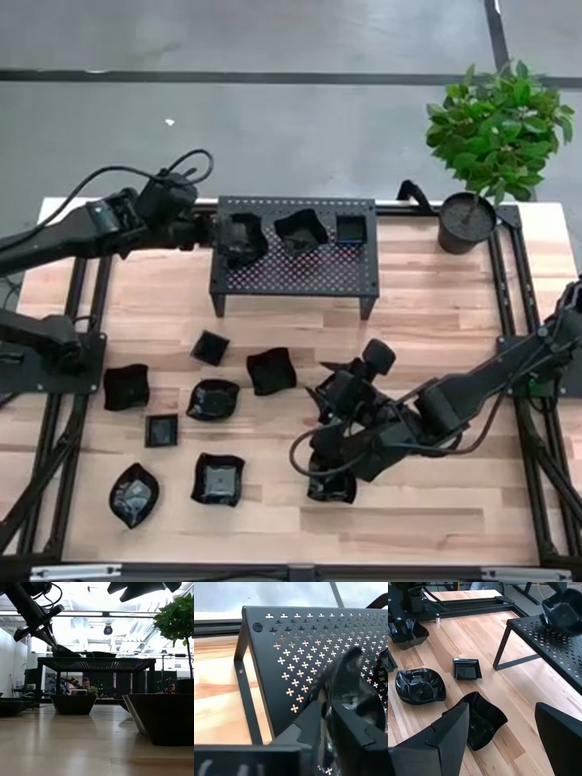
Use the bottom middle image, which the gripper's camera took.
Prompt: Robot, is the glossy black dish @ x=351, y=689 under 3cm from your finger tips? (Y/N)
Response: N

